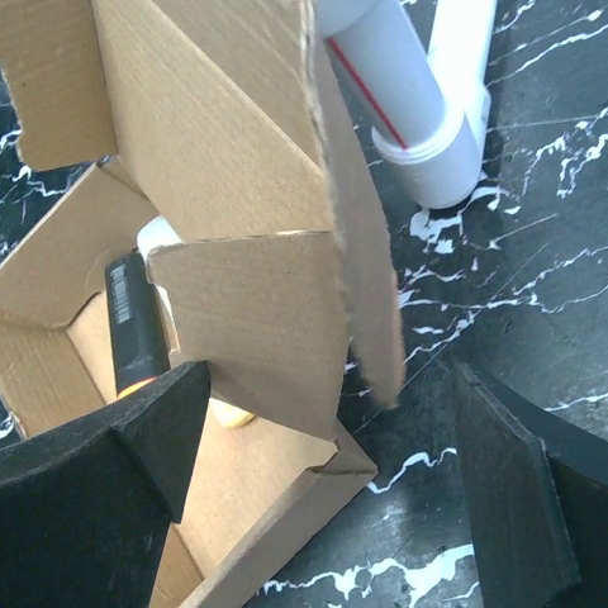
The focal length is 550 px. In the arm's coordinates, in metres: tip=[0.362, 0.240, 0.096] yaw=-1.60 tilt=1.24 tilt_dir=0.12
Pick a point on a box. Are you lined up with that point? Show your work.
Box: at (180, 85)
Spot straight below the gripper: (325, 374)
Offset right in the image ≈ -0.033 m
Offset up in the image ≈ 0.083 m
Image right, in the arm's axes = (cos(yaw), sin(yaw)) = (cos(-1.60), sin(-1.60)) = (-0.029, -1.000)
Image up, in the arm's axes = (-sin(yaw), cos(yaw)) = (1.000, -0.029)
Move = offset right × image right + offset up × image up = -0.033 × (-0.029, -1.000) + 0.083 × (1.000, -0.029) = (0.084, 0.031) m
Target = tip + move = (0.362, 0.240) + (0.084, 0.031) = (0.446, 0.271) m
Length of the move = √(0.084² + 0.031²) = 0.090 m
Lined up (within 0.02 m)? 0.090 ≥ 0.02, so no
